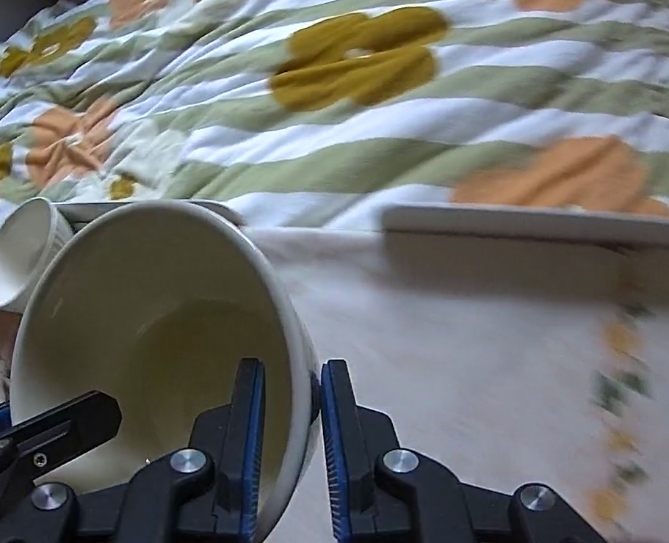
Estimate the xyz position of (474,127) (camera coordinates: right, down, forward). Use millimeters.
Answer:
(178, -179, 528)

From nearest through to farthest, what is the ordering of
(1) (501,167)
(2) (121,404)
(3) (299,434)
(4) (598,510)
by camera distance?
(3) (299,434) → (2) (121,404) → (4) (598,510) → (1) (501,167)

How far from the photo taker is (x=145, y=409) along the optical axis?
153 millimetres

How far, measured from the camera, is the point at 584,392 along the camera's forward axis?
0.221m

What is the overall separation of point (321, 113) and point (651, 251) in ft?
1.591

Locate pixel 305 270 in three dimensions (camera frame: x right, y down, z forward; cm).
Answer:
(-1.9, -0.1, 29.8)

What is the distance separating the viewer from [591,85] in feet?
1.689

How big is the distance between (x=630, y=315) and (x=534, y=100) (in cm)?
39.9

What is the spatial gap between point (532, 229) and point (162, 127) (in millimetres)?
651

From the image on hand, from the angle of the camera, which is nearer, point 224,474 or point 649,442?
point 224,474

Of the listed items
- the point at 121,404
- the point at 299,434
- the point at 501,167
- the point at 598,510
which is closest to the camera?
the point at 299,434

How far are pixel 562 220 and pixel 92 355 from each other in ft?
0.809

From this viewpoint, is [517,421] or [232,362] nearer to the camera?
[232,362]

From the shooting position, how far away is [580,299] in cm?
24.1

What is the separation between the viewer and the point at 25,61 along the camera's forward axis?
2.799 ft

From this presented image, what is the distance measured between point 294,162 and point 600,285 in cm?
42.0

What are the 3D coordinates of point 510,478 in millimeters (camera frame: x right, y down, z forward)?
(98, 112, 215)

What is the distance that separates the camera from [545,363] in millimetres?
235

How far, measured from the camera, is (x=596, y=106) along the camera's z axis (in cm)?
50.1

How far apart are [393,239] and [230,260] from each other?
16.6 centimetres

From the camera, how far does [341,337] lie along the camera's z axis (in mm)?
275

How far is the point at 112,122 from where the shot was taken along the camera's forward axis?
2.538 ft
